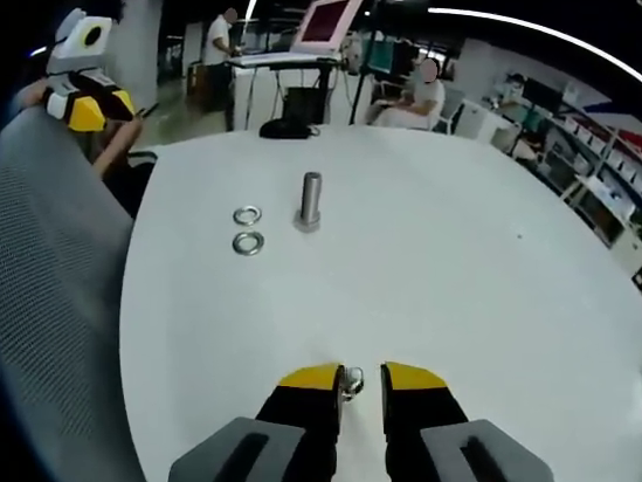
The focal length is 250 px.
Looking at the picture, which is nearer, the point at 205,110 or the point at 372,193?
the point at 372,193

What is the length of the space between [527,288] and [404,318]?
0.725 feet

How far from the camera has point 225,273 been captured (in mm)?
239

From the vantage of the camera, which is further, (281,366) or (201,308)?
(201,308)

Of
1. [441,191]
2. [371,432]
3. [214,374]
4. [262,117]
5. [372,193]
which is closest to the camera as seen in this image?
[371,432]

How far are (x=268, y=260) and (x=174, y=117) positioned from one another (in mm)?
3994

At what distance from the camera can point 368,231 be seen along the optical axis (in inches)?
12.11

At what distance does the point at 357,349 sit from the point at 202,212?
10.02 inches

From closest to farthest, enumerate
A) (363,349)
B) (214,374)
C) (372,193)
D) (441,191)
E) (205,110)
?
(214,374), (363,349), (372,193), (441,191), (205,110)

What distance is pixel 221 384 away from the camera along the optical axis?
0.16m

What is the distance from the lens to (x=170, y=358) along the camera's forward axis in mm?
167

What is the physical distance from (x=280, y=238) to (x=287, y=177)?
139 mm

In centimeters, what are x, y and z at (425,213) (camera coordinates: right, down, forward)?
(15.8, -4.4, 35.4)

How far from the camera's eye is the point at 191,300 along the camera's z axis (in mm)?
212

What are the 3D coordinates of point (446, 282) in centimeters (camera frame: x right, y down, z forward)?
(14.4, 4.7, 25.8)

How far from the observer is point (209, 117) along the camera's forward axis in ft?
9.54

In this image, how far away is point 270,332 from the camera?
0.20 metres

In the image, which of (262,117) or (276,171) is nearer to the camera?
(276,171)

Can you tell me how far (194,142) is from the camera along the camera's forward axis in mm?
474

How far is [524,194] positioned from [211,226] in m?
0.75

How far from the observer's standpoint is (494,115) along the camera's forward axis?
253.5cm

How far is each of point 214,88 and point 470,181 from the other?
3934 millimetres

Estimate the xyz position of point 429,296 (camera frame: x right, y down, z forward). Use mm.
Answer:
(115, 59, 241)
